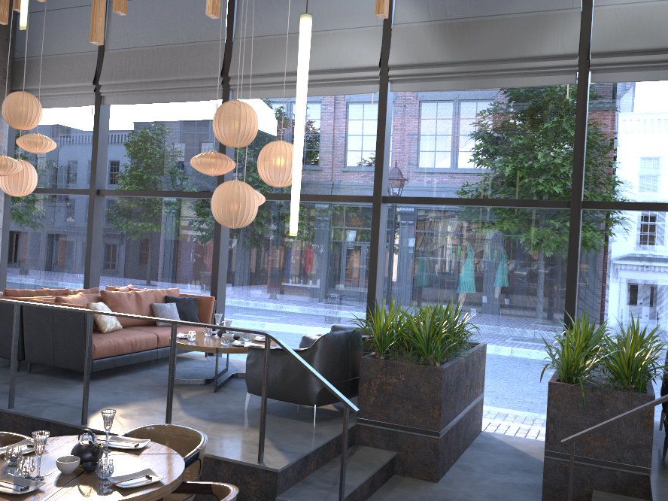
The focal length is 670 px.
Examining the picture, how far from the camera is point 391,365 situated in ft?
17.8

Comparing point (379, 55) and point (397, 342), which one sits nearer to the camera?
point (397, 342)

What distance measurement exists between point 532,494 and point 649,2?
4.64 metres

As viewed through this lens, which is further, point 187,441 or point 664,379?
point 664,379

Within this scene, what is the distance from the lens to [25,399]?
18.3 ft

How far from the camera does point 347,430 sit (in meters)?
4.13

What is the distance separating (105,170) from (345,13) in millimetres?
3999

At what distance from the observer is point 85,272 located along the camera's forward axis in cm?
906

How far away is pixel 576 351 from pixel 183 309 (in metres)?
4.68

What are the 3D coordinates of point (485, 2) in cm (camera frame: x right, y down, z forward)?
(159, -260, 701)

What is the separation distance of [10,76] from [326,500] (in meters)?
8.15

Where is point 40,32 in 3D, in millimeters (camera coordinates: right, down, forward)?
(-4263, -3161, 9528)

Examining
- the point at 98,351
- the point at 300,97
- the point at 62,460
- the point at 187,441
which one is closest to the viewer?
the point at 300,97

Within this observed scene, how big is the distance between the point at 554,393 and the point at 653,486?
2.78 feet

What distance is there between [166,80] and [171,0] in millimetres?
1073

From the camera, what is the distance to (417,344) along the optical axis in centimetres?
539

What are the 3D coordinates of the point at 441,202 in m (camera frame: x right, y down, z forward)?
(1.15, -0.51, 7.20)

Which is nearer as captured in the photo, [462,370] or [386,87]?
[462,370]

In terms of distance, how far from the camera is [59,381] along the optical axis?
629 cm

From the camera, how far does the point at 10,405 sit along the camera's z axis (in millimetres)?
5229

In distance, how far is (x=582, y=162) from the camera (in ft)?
21.6

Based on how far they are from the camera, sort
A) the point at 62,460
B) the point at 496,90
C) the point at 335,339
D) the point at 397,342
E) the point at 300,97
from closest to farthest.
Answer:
1. the point at 300,97
2. the point at 62,460
3. the point at 335,339
4. the point at 397,342
5. the point at 496,90

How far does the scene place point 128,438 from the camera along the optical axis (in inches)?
154
